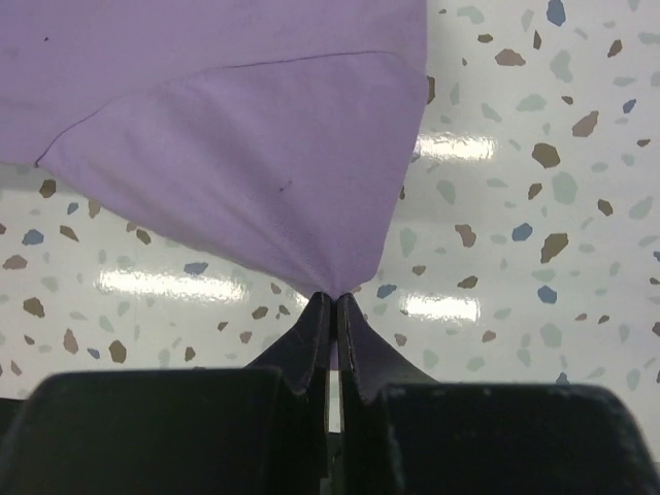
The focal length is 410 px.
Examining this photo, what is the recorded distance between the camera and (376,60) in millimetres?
270

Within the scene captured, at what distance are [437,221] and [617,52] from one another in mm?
169

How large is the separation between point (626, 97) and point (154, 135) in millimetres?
325

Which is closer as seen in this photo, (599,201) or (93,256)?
(599,201)

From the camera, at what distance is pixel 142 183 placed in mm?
261

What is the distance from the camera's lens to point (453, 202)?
298 millimetres

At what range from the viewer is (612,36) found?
27.9 cm

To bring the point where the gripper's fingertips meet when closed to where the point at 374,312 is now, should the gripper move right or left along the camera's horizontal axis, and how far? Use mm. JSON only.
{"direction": "right", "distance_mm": 29}

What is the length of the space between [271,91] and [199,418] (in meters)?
0.266

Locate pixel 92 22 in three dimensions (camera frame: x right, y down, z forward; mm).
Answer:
(-170, -160, 276)

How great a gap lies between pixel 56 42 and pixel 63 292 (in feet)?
0.608

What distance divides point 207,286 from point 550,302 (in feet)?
0.858

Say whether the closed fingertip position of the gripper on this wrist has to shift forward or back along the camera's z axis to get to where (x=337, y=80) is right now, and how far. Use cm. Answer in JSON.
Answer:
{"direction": "forward", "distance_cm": 11.9}

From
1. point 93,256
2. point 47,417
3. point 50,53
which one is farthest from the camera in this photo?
point 93,256

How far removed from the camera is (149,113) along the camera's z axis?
263 millimetres

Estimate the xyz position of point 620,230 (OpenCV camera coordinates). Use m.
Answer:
(0.206, -0.017, 0.293)

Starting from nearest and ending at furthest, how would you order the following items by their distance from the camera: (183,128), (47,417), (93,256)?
1. (47,417)
2. (183,128)
3. (93,256)

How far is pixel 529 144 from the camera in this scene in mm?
291

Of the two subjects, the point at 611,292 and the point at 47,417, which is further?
the point at 611,292

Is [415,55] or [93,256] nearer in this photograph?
[415,55]

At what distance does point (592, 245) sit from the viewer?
0.971ft

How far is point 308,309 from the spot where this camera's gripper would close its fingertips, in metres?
0.027

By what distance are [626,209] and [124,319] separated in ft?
1.285

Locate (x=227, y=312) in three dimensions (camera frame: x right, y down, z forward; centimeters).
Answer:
(-8.7, 4.6, 31.8)

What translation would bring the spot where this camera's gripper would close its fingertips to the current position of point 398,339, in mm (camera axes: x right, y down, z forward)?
(48, 48, 163)

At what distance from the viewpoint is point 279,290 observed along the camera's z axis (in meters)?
0.313

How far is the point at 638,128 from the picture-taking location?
0.934 feet
